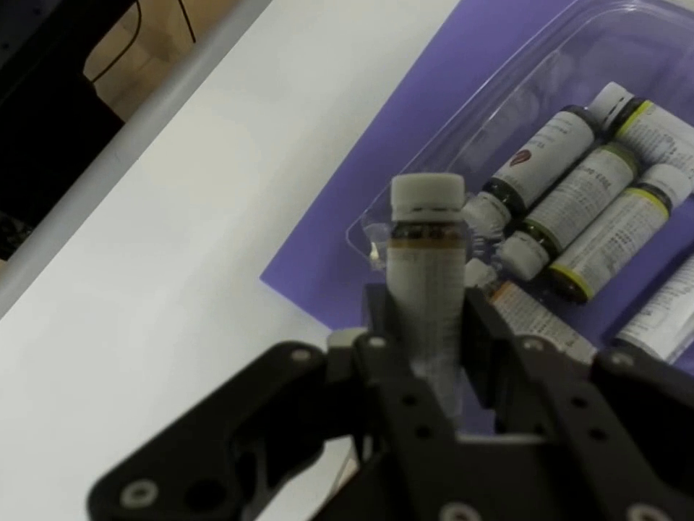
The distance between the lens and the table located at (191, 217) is 12.4 in.
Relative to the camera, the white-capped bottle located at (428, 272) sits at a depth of 6.2 in.
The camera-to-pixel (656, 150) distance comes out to 10.5 in.
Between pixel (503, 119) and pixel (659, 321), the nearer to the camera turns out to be pixel (659, 321).
